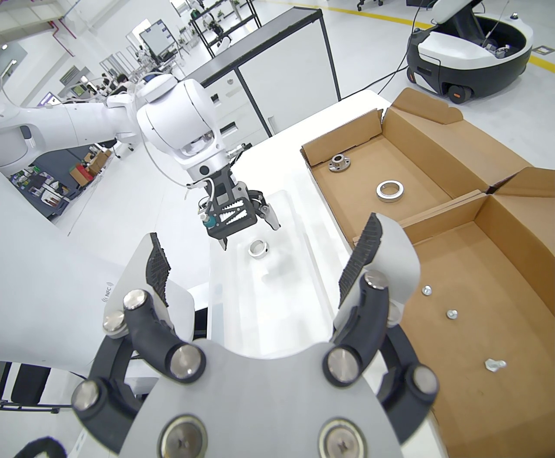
How far is pixel (x=465, y=297) away from pixel (x=370, y=51)? Measure in centimeters. Round it. Leave out the unit.
295

Work out how far pixel (x=140, y=27) is from the camera's viewpoint. Measure in centimeters. Round it. Leave out the unit.
425

Which is at a greater distance from the camera, pixel (x=465, y=297) or pixel (x=150, y=352)?
pixel (x=465, y=297)

How much farther off is pixel (x=370, y=51) than pixel (x=221, y=377)? Measure in centimeters. Round it. Leave out the unit.
217

What distance is there between pixel (x=140, y=27) and pixel (x=150, y=352)? Measure in centimeters. Round it. Leave out the unit.
658

Give the depth of pixel (x=40, y=94) relative to the camera. Measure in centimeters. Round it. Leave out the unit.
414

